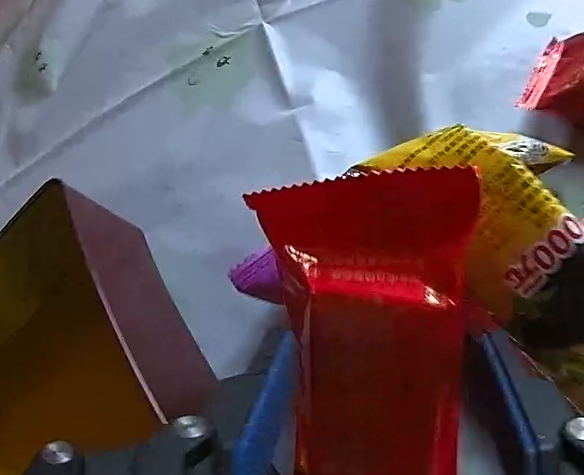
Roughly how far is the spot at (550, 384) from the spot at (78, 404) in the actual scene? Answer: About 19.7 cm.
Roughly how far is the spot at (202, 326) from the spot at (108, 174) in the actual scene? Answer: About 10.3 cm.
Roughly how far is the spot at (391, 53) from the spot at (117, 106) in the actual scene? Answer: About 15.5 cm.
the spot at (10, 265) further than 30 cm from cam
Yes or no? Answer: No.
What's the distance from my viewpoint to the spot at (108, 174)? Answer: About 22.8 cm.
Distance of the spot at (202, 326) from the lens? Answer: About 18.0 cm.
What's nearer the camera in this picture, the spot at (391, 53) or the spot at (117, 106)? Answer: The spot at (391, 53).
